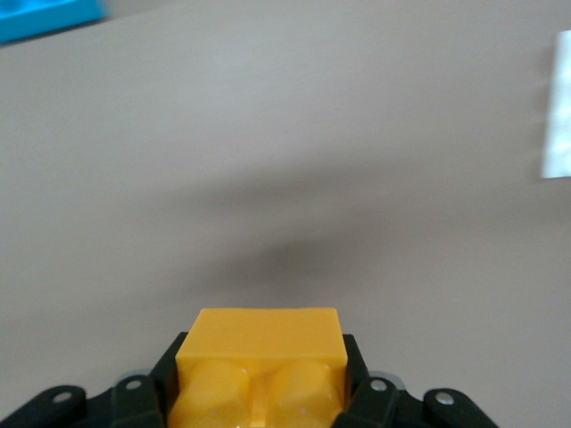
<question>Give me the range from the camera to the spot at pixel column 77, row 381.</question>
<answer>~35.1 cm.</answer>
<question>If you stretched a string from the spot at pixel column 268, row 247 straight to the spot at pixel column 525, row 154, how long would it be?</question>
<answer>~25.8 cm.</answer>
<question>How far is it from the spot at pixel column 360, row 204 over to the spot at pixel column 77, row 381?</question>
<answer>~33.8 cm.</answer>
<question>How far from the camera would you say the spot at pixel column 144, row 359 is?</question>
<answer>~35.0 cm.</answer>
<question>Are the camera and the spot at pixel column 525, row 154 separated by more than 50 cm?</question>
<answer>No.</answer>
<question>Give the 3D distance separating the spot at pixel column 144, row 359 and the spot at pixel column 295, row 71.</question>
<answer>~31.4 cm.</answer>
<question>From the viewpoint of this shot, is the spot at pixel column 77, row 111 under 50 cm away?</question>
<answer>Yes.</answer>
